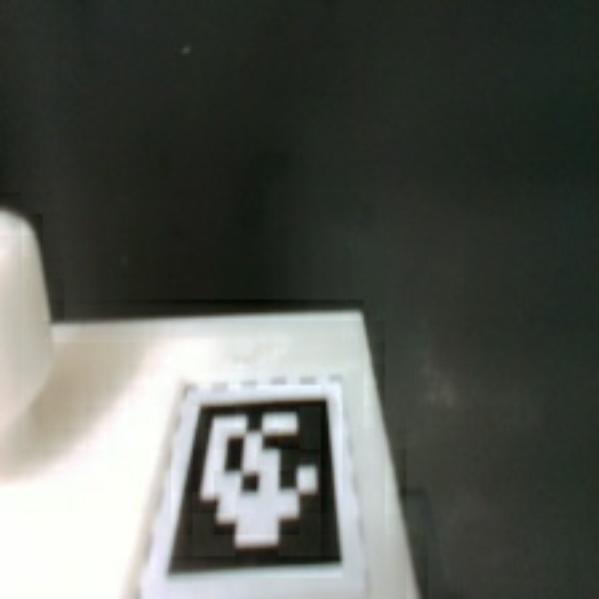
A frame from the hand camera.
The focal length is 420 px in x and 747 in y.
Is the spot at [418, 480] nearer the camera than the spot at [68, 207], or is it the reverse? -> The closer one is the spot at [68, 207].
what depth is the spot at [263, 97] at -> Around 0.125 m.
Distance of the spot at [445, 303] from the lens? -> It's 0.140 m away.
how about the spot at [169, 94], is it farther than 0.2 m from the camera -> No.
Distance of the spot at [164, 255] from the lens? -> 0.134 m or so.
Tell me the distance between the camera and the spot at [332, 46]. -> It's 0.122 m away.
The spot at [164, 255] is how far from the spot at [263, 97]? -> Close to 0.042 m.
